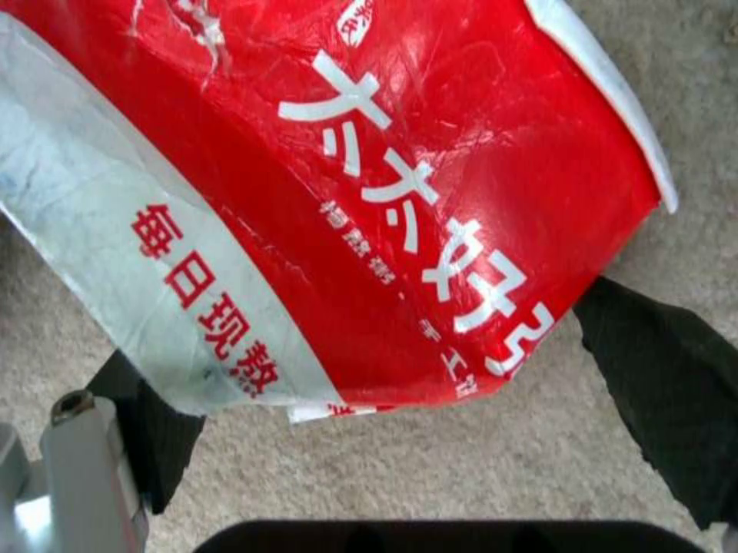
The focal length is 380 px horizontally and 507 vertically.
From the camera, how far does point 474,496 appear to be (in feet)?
0.46

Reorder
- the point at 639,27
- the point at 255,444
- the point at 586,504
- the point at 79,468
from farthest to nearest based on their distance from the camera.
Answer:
the point at 255,444 > the point at 586,504 > the point at 639,27 > the point at 79,468

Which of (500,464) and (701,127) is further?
(500,464)

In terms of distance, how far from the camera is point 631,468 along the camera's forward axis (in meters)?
0.13

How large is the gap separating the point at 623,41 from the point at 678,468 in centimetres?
7.8

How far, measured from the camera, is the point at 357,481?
150 millimetres

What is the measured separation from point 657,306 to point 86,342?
205 millimetres

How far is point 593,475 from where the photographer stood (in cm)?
12.9

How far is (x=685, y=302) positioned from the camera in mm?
110

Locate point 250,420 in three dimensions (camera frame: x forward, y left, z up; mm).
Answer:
(153, 50, -44)

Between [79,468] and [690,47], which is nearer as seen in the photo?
[79,468]

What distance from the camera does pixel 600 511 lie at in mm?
132

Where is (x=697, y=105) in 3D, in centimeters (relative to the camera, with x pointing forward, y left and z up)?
(9.7, -8.5, 3.3)

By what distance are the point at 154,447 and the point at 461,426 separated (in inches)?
3.86

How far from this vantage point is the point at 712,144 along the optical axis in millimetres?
99

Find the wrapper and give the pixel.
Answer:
(369, 192)

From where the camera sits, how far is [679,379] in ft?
0.26

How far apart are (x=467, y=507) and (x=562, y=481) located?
0.04 meters
